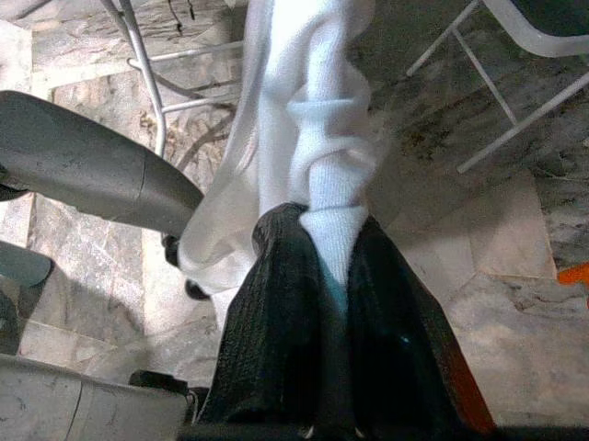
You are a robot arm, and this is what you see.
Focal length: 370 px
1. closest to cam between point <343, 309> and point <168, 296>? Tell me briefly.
point <343, 309>
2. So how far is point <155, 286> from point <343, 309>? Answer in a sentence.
They're about 0.94 meters apart.
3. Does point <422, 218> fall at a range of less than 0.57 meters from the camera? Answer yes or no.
no
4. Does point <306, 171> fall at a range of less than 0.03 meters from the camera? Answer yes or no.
no
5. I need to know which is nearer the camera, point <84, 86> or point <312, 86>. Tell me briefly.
Should be point <312, 86>.
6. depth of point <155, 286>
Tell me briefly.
0.92 meters or so.
